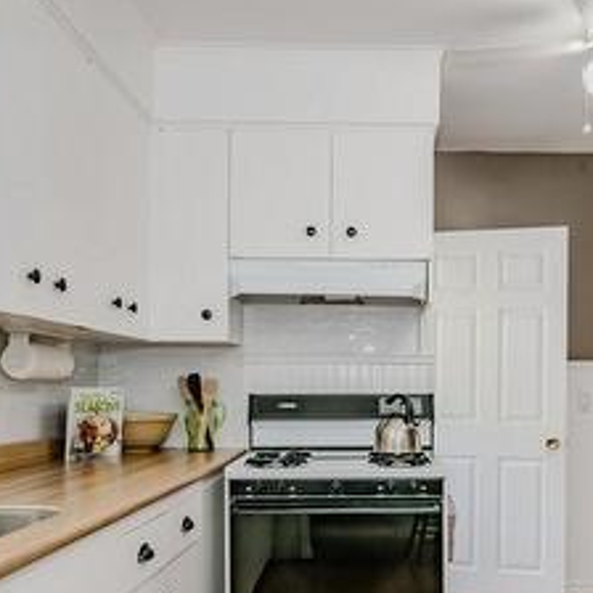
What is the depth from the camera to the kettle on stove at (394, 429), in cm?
286.3
